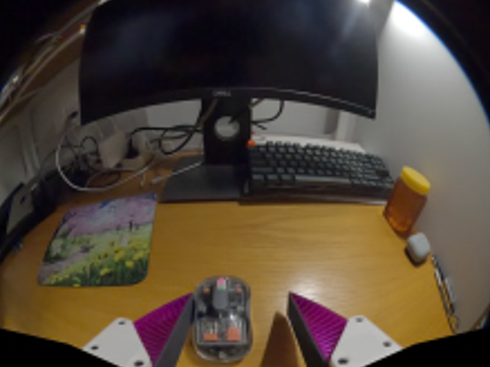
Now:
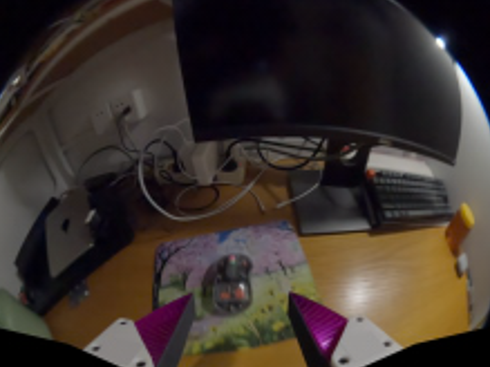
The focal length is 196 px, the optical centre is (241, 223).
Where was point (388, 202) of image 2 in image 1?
[262, 167]
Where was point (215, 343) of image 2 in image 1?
[64, 278]
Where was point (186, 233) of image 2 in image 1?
[84, 203]
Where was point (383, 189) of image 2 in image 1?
[261, 155]
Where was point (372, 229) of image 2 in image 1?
[242, 197]
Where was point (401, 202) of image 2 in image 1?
[287, 167]
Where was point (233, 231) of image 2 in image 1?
[112, 200]
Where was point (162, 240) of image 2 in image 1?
[69, 208]
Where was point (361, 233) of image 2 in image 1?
[229, 202]
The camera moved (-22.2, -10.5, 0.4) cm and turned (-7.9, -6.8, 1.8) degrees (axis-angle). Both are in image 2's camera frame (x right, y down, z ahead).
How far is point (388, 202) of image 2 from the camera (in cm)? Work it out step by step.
Match in image 1: (262, 167)
Lens distortion: too large to triangulate
Estimated depth ≈ 31.1 cm
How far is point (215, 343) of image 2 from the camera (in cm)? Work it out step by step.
Match in image 1: (64, 278)
Lens distortion: too large to triangulate
Estimated depth ≈ 24.1 cm
